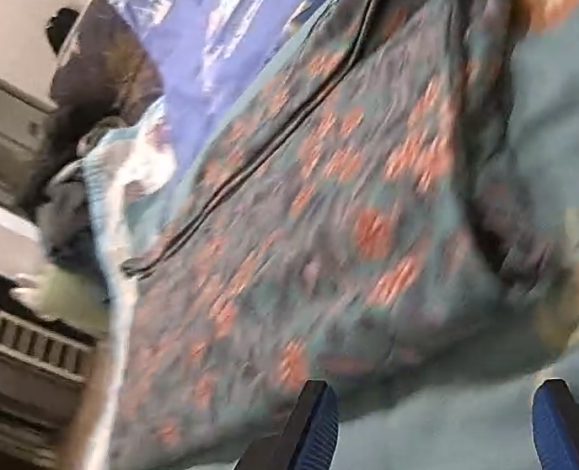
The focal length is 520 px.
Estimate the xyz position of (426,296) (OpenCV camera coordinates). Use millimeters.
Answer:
(37, 17, 139)

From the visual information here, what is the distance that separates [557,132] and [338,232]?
0.294ft

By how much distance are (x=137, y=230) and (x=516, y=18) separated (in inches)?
44.05

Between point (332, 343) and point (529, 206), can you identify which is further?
point (332, 343)

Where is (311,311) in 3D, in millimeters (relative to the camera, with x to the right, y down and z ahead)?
(8, 28, 194)

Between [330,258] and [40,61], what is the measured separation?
6.410 feet

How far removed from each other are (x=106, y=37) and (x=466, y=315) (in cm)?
148.3

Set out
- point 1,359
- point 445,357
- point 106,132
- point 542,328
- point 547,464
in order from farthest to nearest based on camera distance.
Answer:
point 1,359
point 106,132
point 445,357
point 542,328
point 547,464

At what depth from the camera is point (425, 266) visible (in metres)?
0.14

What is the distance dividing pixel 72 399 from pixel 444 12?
4.66 meters

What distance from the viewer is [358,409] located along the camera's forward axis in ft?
0.54

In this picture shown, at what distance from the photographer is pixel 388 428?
147 mm

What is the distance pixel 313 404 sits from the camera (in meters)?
0.11

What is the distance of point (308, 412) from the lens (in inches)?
4.15

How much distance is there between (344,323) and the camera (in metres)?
0.17

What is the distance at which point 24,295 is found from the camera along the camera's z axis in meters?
3.10

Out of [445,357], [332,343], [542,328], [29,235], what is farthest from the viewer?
[29,235]

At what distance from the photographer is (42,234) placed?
4.571 ft

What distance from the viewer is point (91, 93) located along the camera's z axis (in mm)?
1449

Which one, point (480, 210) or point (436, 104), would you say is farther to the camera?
point (436, 104)

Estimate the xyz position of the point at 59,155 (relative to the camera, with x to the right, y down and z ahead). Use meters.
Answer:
(-0.698, -0.234, 1.436)

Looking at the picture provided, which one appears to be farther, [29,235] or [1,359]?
[1,359]

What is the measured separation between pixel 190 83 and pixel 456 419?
3.730 ft
